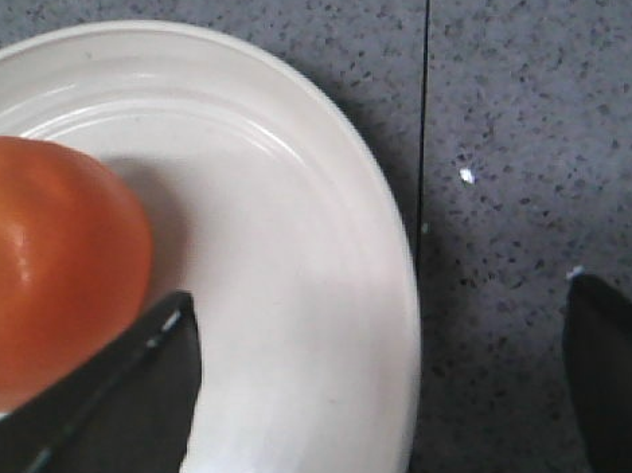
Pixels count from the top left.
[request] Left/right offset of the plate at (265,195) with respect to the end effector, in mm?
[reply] 36 mm to the left
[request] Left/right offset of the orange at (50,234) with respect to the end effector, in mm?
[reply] 77 mm to the left
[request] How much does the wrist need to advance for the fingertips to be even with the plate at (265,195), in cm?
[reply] 7.8 cm
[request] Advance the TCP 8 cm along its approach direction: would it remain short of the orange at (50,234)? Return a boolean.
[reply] false
